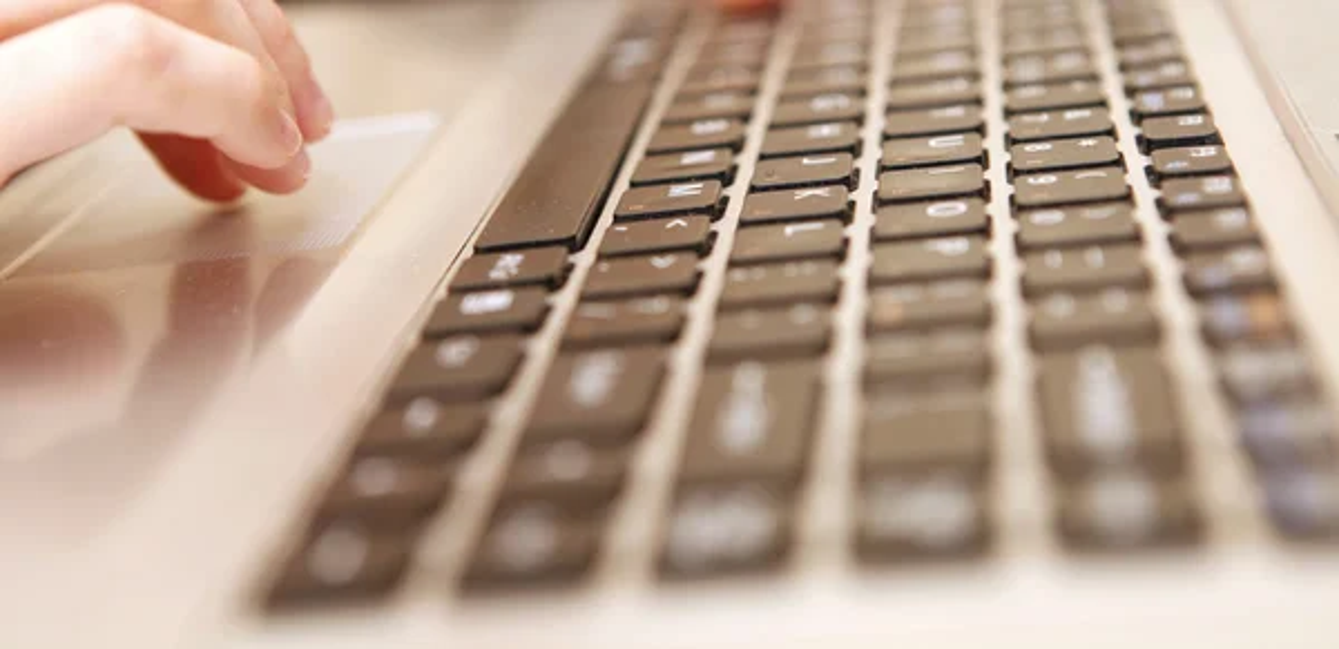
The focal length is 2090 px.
Give the depth of the dark key near [565, 175] relative to the camera.
303 millimeters
the keyboard key near [1128, 514] or the trackpad nearer to camera
the keyboard key
Which one is deeper in the image, the spot at pixel [257, 206] or the spot at pixel [1237, 469]?
the spot at pixel [257, 206]
How much is the distance from the trackpad near [228, 230] to the keyboard key near [1128, 514]?
156 millimeters
Quick check: how far is the dark key near [565, 175] from the spot at pixel [922, 420]?
97 millimeters
